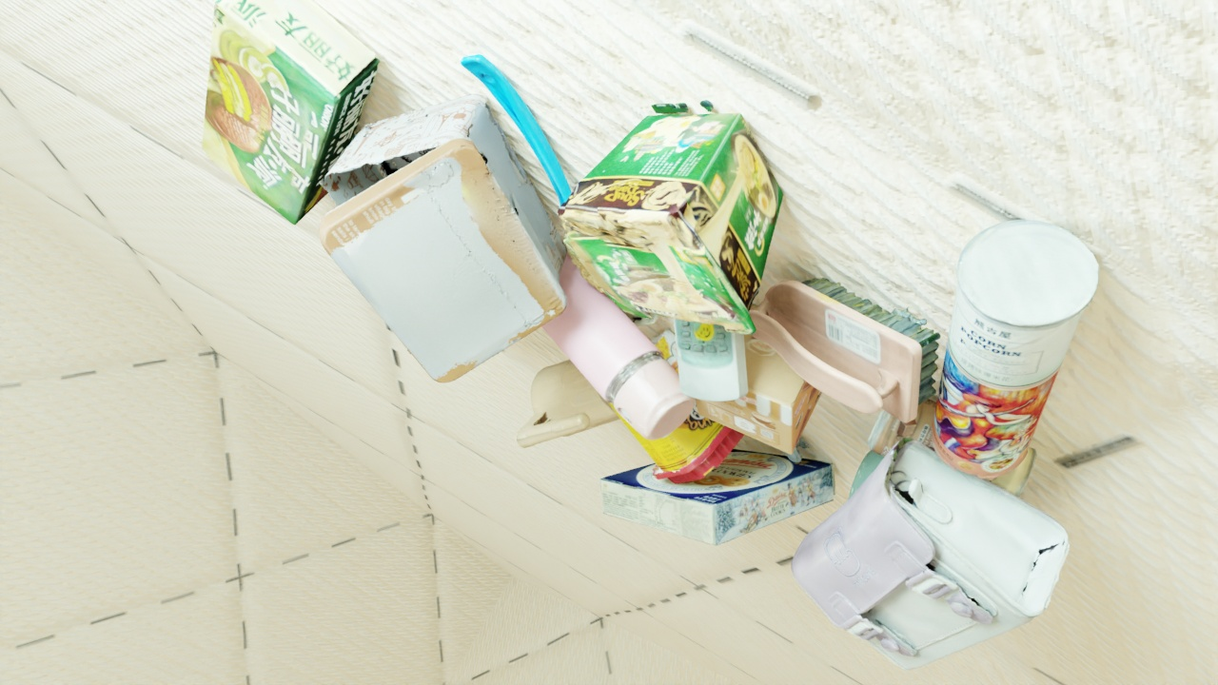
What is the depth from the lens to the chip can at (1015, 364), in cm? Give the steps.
Edge pixels: (1051, 224), (948, 464)
Actual size parallel to the image plane ~ 16.9 cm
Apparent size = sqrt((1051 - 948)**2 + (464 - 224)**2) = 261 px
Focal length ~ 870 px
Depth = focal length * actual size / apparent size = 870 * 16.9 / 261 = 56.3 cm
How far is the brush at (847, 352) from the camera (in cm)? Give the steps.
Edge pixels: (749, 311), (919, 393)
Actual size parallel to the image plane ~ 13.2 cm
Apparent size = sqrt((919 - 749)**2 + (393 - 311)**2) = 189 px
Depth = focal length * actual size / apparent size = 870 * 13.2 / 189 = 60.8 cm
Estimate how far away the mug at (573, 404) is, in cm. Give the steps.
Edge pixels: (516, 440), (610, 408)
Actual size parallel to the image plane ~ 10.9 cm
Apparent size = sqrt((610 - 516)**2 + (440 - 408)**2) = 99 px
Depth = focal length * actual size / apparent size = 870 * 10.9 / 99 = 95.8 cm
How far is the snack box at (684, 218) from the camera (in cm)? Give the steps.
Edge pixels: (670, 104), (670, 319)
Actual size parallel to the image plane ~ 14.1 cm
Apparent size = 319 - 104 = 215 px
Depth = focal length * actual size / apparent size = 870 * 14.1 / 215 = 57.1 cm
